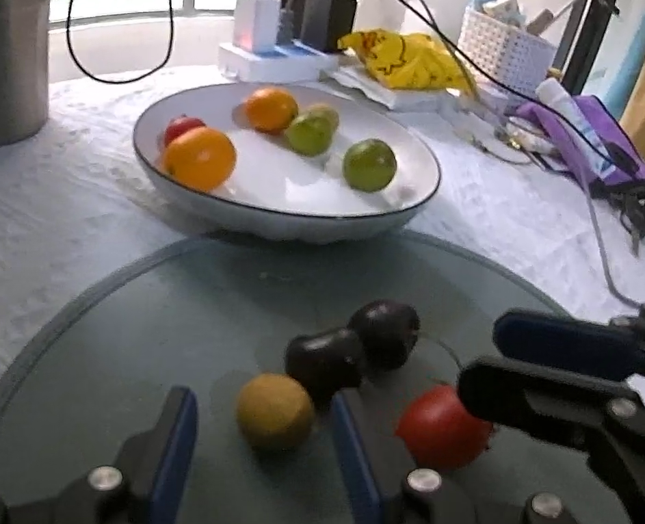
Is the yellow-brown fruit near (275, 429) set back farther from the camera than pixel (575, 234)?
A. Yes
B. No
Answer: B
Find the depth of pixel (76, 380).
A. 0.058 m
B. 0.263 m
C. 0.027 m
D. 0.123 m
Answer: D
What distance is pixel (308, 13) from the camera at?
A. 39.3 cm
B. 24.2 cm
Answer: A
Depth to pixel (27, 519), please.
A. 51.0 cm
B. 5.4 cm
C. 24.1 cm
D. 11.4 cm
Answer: B
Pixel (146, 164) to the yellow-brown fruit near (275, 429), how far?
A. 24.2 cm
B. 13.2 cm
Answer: B
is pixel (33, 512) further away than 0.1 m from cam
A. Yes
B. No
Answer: B
